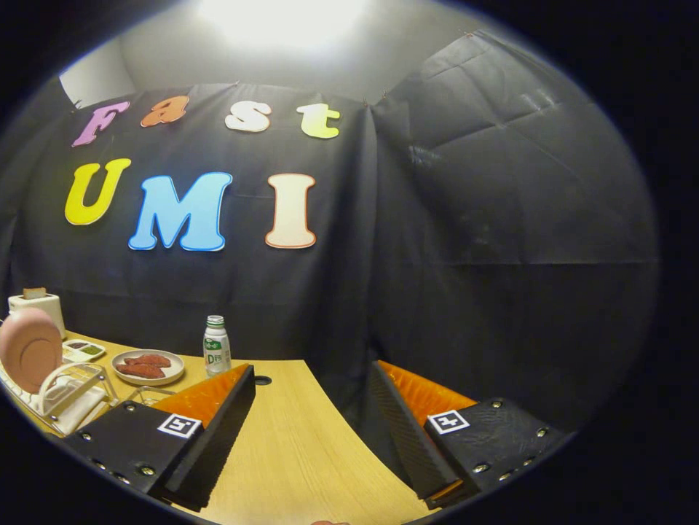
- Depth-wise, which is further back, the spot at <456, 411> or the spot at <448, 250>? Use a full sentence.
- Of the spot at <456, 411> and the spot at <448, 250>, the more remote from the camera is the spot at <448, 250>.
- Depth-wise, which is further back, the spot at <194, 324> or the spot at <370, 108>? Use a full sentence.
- Of the spot at <194, 324> and the spot at <370, 108>, the more remote from the camera is the spot at <370, 108>.
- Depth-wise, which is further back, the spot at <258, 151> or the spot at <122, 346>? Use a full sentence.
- Of the spot at <258, 151> and the spot at <122, 346>, the more remote from the camera is the spot at <258, 151>.
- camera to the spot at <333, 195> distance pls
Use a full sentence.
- The spot at <333, 195> sits 82 centimetres from the camera.
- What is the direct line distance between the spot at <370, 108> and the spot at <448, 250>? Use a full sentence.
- distance from the spot at <370, 108> to the spot at <448, 250> is roughly 87 centimetres
